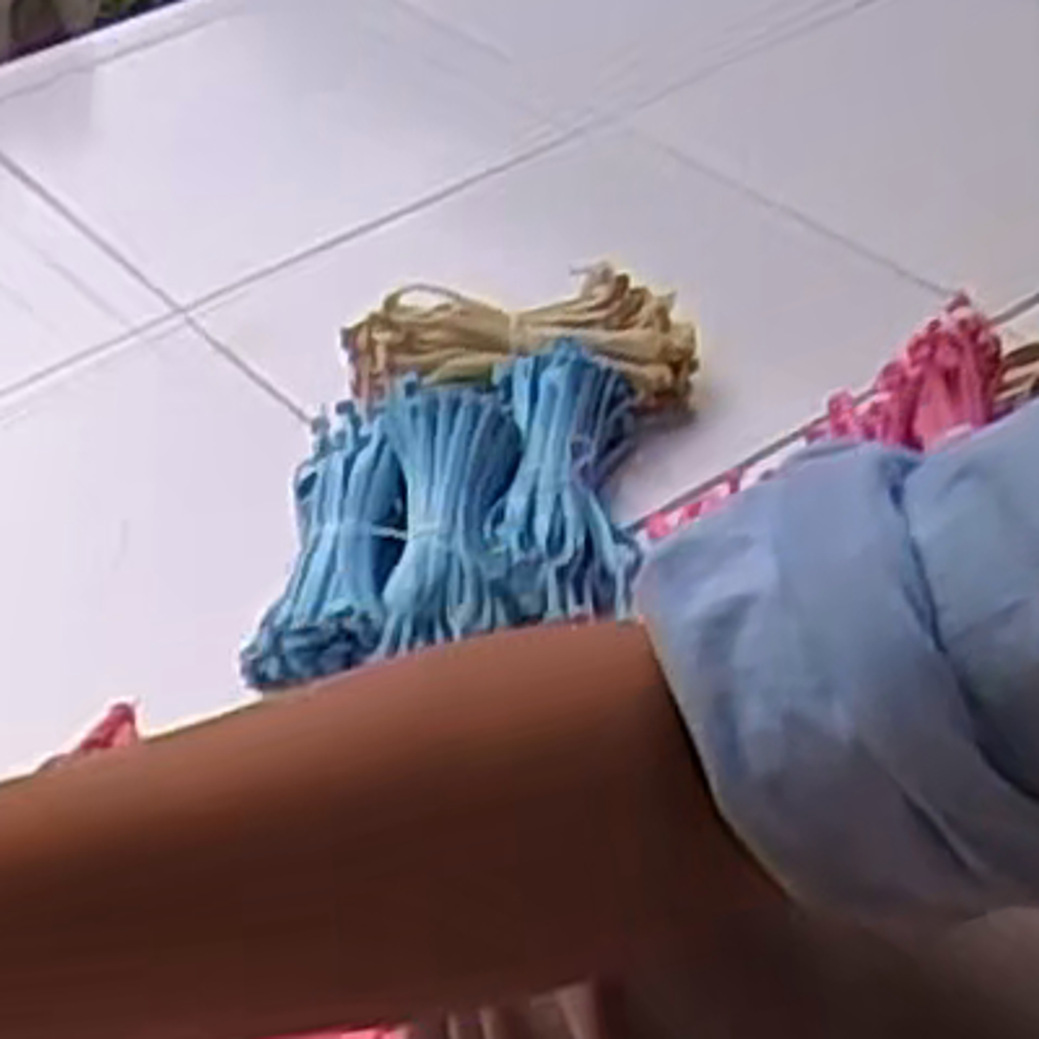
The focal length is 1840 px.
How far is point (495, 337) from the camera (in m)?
1.15
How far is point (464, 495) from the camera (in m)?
1.03
